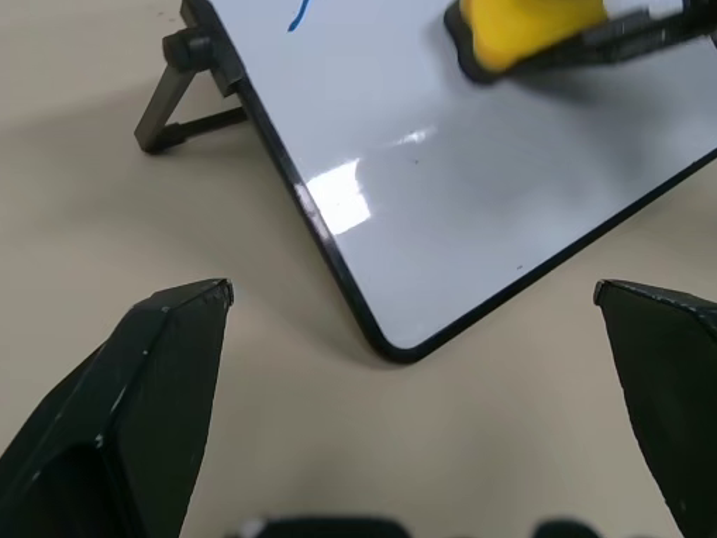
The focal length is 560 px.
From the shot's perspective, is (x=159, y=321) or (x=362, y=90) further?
(x=362, y=90)

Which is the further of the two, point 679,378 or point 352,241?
point 352,241

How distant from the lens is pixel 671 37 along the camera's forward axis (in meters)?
0.21

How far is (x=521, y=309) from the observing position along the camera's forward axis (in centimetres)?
21.6

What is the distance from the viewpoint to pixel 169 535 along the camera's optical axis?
0.07 metres

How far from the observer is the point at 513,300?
0.22 metres

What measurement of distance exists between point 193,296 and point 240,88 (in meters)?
0.11

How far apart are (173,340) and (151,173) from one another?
184 mm

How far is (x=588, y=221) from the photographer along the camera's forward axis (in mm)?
233

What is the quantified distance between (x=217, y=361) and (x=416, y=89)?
14.5cm

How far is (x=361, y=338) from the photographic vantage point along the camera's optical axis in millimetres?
200

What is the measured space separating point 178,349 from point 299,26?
0.15 metres

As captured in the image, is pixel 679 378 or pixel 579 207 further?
pixel 579 207

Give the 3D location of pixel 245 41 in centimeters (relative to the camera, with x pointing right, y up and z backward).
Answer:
(-3.8, 7.6, -18.4)

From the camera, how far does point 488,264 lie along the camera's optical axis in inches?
8.22

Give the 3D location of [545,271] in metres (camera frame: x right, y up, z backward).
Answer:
(0.074, -0.001, -0.220)

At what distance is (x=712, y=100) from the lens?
282 millimetres

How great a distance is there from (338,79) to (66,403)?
158 millimetres

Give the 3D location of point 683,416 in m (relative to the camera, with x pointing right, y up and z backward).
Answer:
(0.045, -0.020, -0.076)

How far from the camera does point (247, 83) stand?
0.18 meters

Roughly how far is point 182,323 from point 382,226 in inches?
4.74
